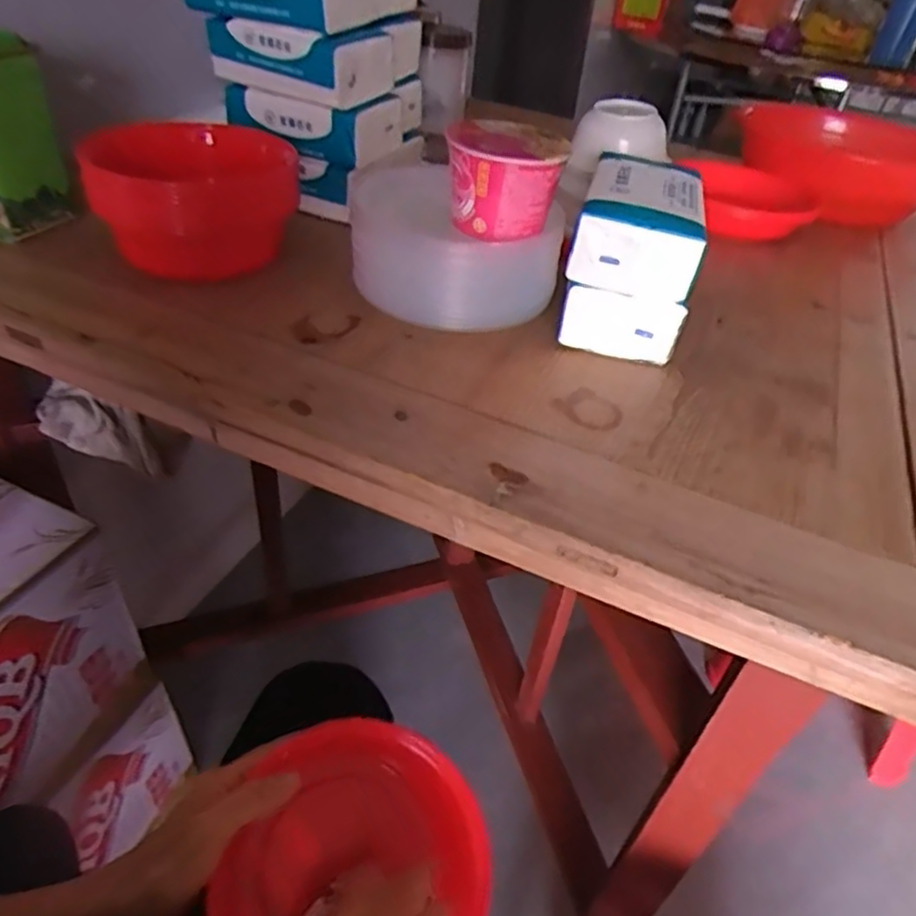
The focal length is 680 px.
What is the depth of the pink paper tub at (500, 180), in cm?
56.0
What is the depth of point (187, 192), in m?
0.573
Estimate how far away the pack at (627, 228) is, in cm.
55.3
